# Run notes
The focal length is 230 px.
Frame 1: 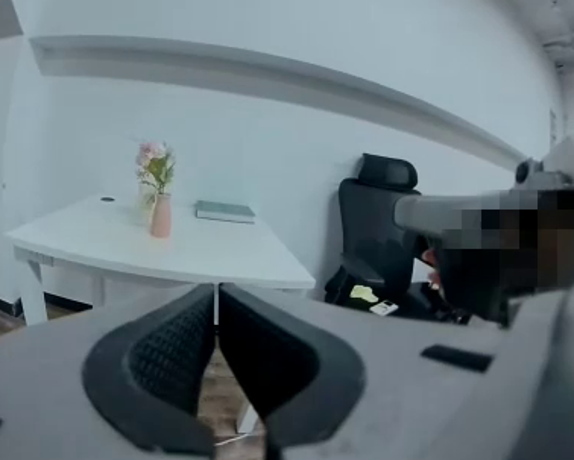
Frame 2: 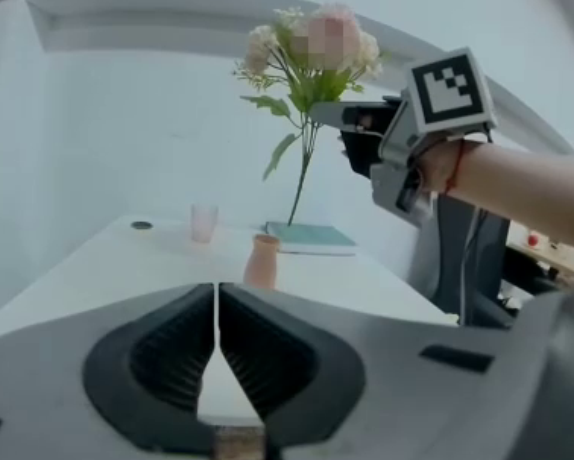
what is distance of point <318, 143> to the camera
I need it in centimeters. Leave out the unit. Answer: 77.8
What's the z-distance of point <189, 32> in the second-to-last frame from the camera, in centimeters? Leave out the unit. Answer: 63.4
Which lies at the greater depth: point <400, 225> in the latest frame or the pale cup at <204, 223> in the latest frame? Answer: point <400, 225> in the latest frame
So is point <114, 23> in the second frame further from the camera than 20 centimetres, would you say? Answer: yep
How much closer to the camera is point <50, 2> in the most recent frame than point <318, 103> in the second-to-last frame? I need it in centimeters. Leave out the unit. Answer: 86.0
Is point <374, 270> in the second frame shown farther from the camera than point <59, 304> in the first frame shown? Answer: nope
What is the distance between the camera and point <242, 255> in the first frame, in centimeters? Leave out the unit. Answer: 65.8
